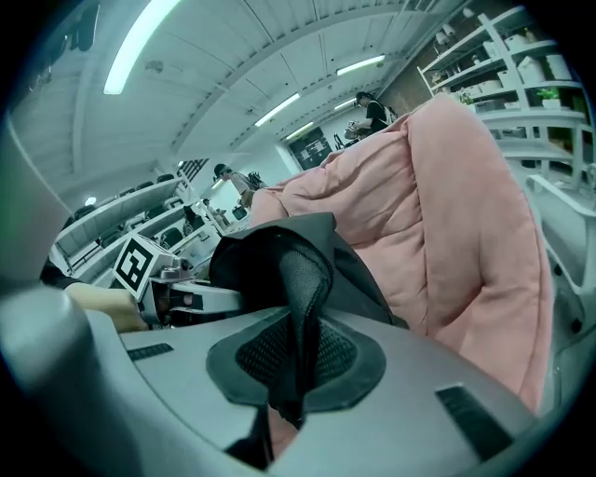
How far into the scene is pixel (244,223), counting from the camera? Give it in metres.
2.74
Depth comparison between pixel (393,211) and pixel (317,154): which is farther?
pixel (317,154)
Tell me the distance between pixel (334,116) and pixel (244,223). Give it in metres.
5.05
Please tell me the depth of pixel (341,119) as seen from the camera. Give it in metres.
4.22
